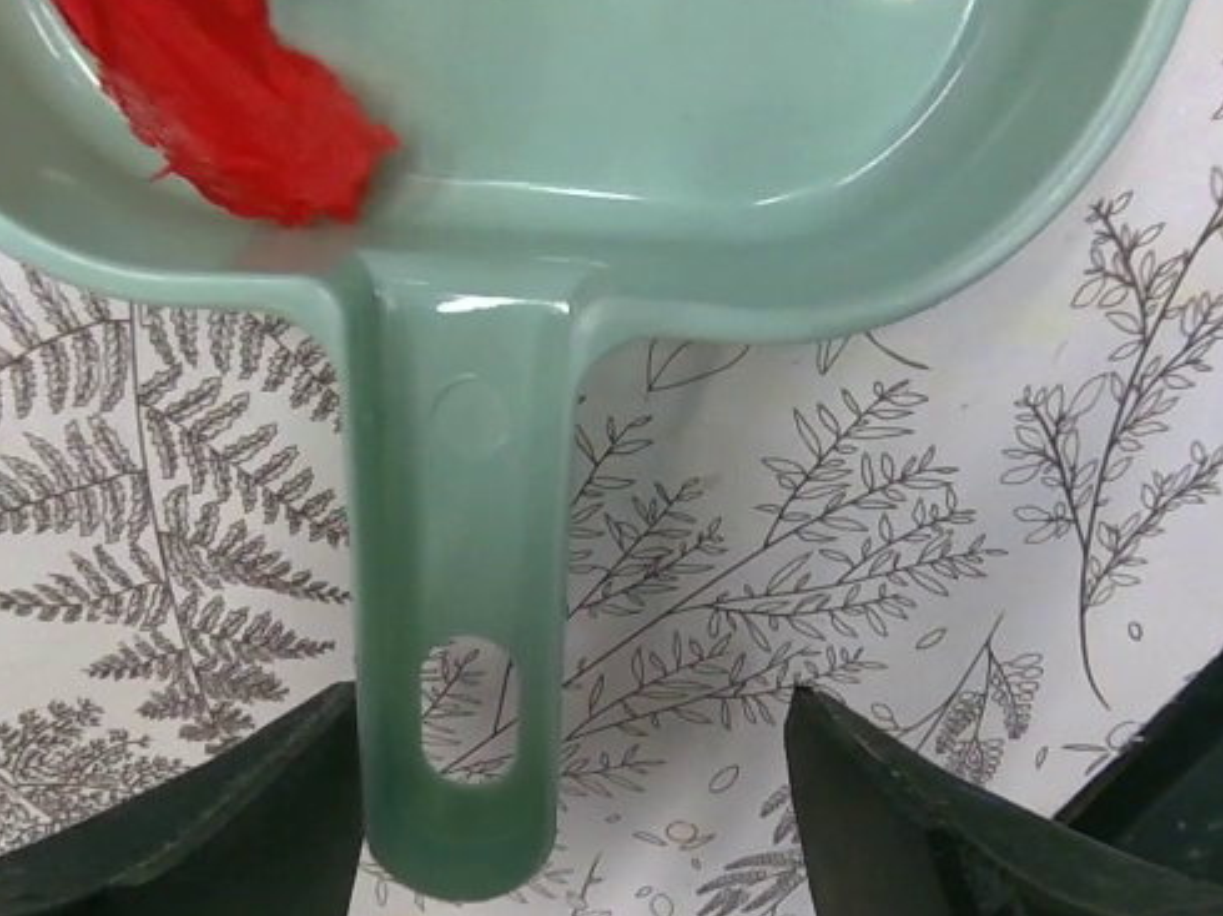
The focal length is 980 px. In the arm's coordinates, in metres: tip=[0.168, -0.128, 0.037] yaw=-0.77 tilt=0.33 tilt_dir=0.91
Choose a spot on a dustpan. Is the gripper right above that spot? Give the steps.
Dustpan: at (640, 160)
Where the gripper would land: (587, 628)
Gap right in the image ≈ 0.007 m
Gap up in the image ≈ 0.075 m
Image right, in the arm's axes = (cos(yaw), sin(yaw)) = (cos(-0.77), sin(-0.77)) = (0.718, -0.696)
Image up, in the arm's axes = (-sin(yaw), cos(yaw)) = (0.696, 0.718)
Move = gap right × image right + gap up × image up = 0.007 × (0.718, -0.696) + 0.075 × (0.696, 0.718) = (0.057, 0.049) m
Goal = tip + move = (0.168, -0.128) + (0.057, 0.049) = (0.225, -0.079) m
Length of the move = √(0.057² + 0.049²) = 0.075 m
Lined up (within 0.02 m)? 0.075 ≥ 0.02, so no
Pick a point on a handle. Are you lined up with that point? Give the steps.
Handle: at (462, 378)
Where the gripper would land: (587, 628)
Gap right in the image ≈ -0.012 m
Gap up in the image ≈ 0.058 m
Image right, in the arm's axes = (cos(yaw), sin(yaw)) = (cos(-0.77), sin(-0.77)) = (0.718, -0.696)
Image up, in the arm's axes = (-sin(yaw), cos(yaw)) = (0.696, 0.718)
Move = gap right × image right + gap up × image up = -0.012 × (0.718, -0.696) + 0.058 × (0.696, 0.718) = (0.032, 0.050) m
Goal = tip + move = (0.168, -0.128) + (0.032, 0.050) = (0.200, -0.078) m
Length of the move = √(0.032² + 0.050²) = 0.059 m
Lined up (within 0.02 m)? 0.059 ≥ 0.02, so no
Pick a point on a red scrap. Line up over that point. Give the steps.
Red scrap: at (250, 121)
Where the gripper would land: (587, 628)
Gap right in the image ≈ -0.038 m
Gap up in the image ≈ 0.081 m
Image right, in the arm's axes = (cos(yaw), sin(yaw)) = (cos(-0.77), sin(-0.77)) = (0.718, -0.696)
Image up, in the arm's axes = (-sin(yaw), cos(yaw)) = (0.696, 0.718)
Move = gap right × image right + gap up × image up = -0.038 × (0.718, -0.696) + 0.081 × (0.696, 0.718) = (0.029, 0.085) m
Goal = tip + move = (0.168, -0.128) + (0.029, 0.085) = (0.197, -0.043) m
Length of the move = √(0.029² + 0.085²) = 0.090 m
Lined up before moving (within 0.02 m)? 0.090 ≥ 0.02, so no
